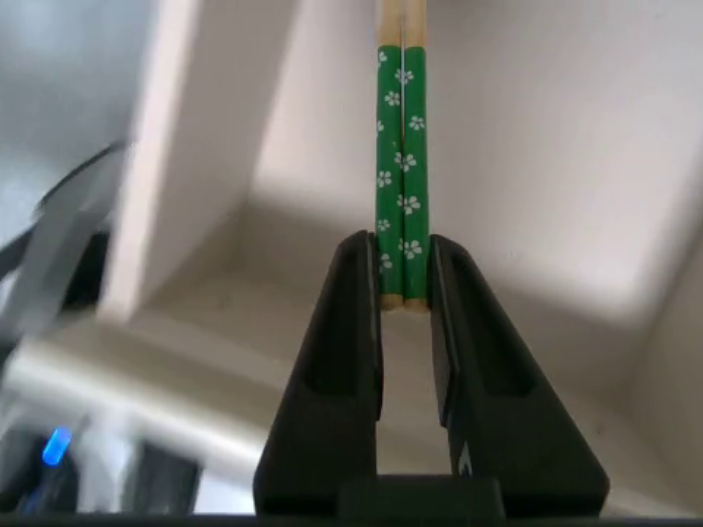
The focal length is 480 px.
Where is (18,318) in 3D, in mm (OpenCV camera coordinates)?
(-438, 72, 641)

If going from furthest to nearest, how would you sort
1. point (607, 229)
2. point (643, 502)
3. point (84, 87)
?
point (84, 87)
point (607, 229)
point (643, 502)

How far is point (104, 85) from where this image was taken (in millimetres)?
768

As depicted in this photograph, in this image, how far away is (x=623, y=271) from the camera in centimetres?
35.2

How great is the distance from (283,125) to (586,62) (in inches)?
8.72

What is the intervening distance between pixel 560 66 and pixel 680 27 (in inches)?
3.06

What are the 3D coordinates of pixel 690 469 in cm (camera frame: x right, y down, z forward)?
(18.9, 11.5, 25.9)

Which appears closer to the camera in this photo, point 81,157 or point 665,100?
point 665,100

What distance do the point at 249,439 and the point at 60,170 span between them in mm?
764

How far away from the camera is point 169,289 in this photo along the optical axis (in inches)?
12.39

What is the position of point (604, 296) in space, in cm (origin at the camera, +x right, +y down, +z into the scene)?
(19.2, 2.5, 35.7)

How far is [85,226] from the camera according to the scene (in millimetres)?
606

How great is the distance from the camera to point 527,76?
334 mm

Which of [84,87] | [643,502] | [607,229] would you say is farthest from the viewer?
[84,87]

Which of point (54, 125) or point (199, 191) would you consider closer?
point (199, 191)

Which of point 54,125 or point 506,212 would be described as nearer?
point 506,212

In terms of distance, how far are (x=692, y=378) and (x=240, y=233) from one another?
1.077 ft

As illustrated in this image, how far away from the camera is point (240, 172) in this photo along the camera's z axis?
35.9 centimetres

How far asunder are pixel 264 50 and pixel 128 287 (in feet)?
0.592

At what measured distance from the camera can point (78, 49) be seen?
762 millimetres

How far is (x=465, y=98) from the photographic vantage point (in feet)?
1.130

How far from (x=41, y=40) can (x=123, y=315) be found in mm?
718

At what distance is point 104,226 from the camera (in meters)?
0.601
